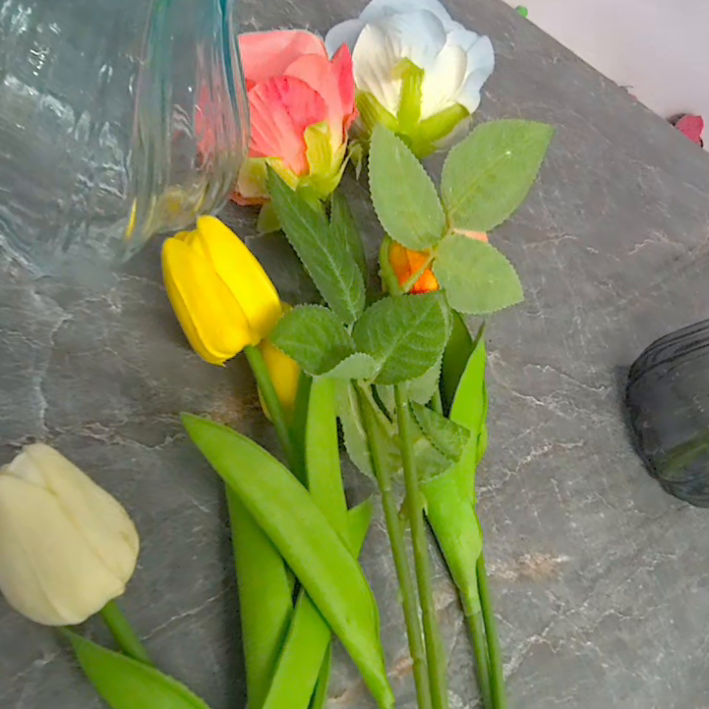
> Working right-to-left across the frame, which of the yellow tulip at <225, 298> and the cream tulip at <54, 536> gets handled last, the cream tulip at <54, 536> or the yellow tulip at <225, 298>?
the cream tulip
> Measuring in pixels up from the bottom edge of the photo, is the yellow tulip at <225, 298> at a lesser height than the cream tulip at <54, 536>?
no
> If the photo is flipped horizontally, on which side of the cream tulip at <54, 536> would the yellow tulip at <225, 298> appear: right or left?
left
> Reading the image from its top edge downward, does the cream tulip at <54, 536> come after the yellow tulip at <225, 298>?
yes
